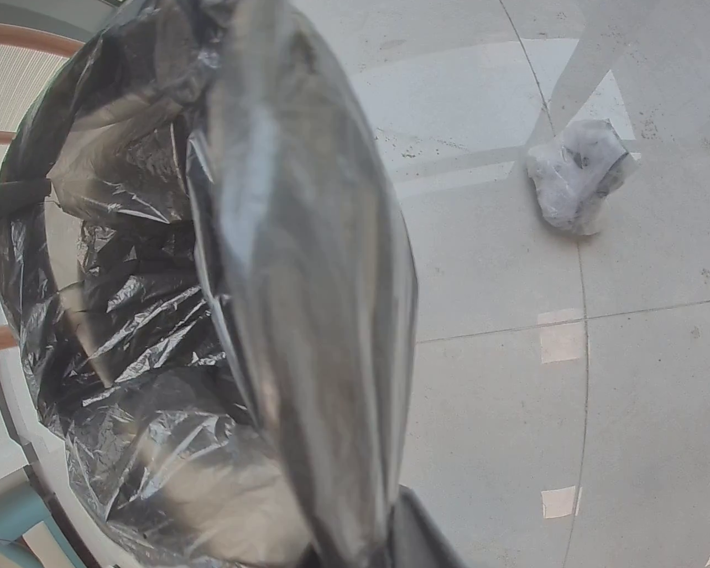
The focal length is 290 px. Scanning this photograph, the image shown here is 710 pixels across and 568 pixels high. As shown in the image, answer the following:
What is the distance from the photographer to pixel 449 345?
321 millimetres

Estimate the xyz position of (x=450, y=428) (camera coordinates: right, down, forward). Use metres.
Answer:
(0.122, 0.181, 0.319)

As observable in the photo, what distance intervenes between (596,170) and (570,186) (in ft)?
0.108

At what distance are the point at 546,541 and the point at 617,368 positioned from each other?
0.298 meters

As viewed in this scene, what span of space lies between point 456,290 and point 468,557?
434mm

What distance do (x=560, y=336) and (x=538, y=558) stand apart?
384mm

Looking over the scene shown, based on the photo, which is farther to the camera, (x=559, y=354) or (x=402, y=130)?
(x=402, y=130)

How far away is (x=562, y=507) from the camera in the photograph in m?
0.263

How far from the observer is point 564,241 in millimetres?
278

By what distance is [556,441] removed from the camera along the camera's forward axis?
10.81 inches

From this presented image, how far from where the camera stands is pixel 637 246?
246 mm

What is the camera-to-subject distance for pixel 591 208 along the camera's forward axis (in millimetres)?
225

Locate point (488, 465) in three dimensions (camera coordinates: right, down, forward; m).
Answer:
(0.177, 0.235, 0.302)

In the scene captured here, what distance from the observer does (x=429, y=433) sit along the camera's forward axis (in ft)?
1.077

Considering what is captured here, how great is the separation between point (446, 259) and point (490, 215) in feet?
0.234

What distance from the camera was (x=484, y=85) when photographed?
0.991 ft

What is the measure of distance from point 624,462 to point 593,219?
33.1 centimetres

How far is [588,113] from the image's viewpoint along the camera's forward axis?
0.263m

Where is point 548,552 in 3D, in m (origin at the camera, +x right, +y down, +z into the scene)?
(0.306, 0.415, 0.262)
